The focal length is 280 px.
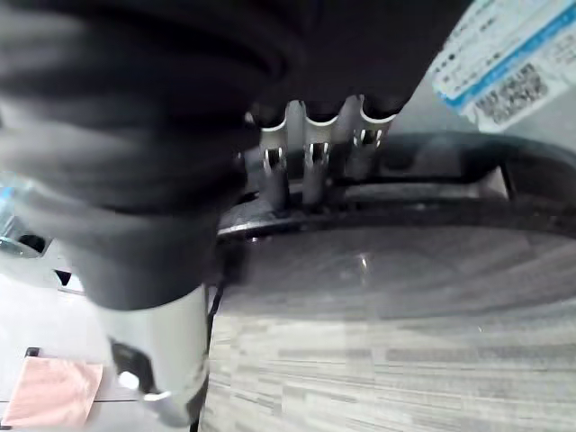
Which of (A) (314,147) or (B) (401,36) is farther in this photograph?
(A) (314,147)

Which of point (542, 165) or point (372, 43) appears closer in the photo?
point (372, 43)

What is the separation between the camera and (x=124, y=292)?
0.07 metres

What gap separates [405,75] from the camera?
78 millimetres

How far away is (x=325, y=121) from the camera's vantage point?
123mm

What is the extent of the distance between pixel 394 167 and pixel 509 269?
16.1 centimetres

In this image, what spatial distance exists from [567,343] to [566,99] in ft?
1.89

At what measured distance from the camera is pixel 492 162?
0.16 m

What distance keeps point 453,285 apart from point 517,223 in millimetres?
165

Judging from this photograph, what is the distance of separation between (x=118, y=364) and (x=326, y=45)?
3.92 inches

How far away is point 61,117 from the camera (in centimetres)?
4.6

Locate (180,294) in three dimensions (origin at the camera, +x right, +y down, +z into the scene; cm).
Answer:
(-2.4, 1.7, 7.4)

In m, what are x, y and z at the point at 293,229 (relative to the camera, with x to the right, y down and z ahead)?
(0.011, 0.000, 0.168)

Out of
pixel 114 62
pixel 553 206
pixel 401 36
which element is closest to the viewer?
pixel 114 62

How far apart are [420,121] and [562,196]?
0.265ft

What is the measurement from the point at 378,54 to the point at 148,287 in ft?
0.26

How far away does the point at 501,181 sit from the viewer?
5.93 inches

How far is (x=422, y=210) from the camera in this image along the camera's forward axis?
5.48 inches

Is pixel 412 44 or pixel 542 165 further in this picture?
pixel 542 165

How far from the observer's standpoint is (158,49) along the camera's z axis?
4.3 cm

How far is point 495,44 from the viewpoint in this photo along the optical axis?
0.12 m

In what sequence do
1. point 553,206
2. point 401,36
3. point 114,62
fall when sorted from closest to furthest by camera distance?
point 114,62 < point 401,36 < point 553,206

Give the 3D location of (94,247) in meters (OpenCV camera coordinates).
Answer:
(-0.038, 0.004, 0.060)
